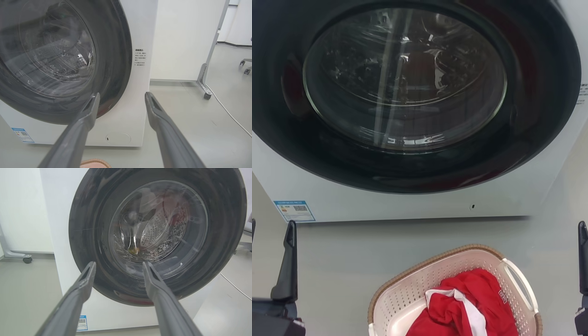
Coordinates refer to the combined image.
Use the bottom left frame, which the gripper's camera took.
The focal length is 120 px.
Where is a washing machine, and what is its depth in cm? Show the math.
Position in the image: (118, 265)
Endpoints: (54, 249), (235, 249)
Span in pixels = 235 - 54 = 181 px
Physical span ≈ 56.5 cm
Depth = focal length × physical span / span in pixels = 120 × 56.5 / 181 = 37.5 cm
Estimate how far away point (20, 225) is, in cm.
84.7
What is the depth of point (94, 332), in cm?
57.6
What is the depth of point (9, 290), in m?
0.719
